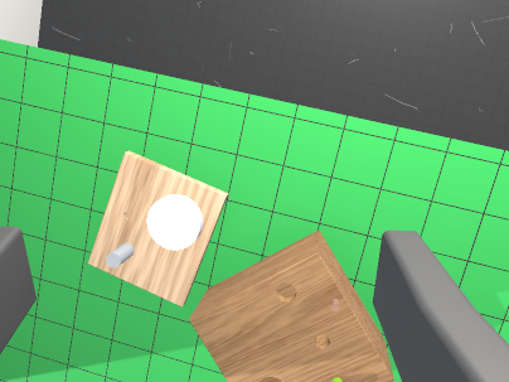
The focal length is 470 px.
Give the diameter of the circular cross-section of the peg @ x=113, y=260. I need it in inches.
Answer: 0.6
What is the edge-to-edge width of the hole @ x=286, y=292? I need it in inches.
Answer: 0.6
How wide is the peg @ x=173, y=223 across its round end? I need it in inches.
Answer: 2.0
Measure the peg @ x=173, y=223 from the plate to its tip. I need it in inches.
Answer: 0.4
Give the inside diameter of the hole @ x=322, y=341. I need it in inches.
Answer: 0.5
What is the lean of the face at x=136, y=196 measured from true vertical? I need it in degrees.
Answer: 90
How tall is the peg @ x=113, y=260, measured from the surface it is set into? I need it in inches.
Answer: 1.2
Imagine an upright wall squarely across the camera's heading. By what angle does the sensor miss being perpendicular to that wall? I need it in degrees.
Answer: 14
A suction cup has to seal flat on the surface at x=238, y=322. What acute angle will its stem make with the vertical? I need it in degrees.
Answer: 0
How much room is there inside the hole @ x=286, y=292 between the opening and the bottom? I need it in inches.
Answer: 0.3
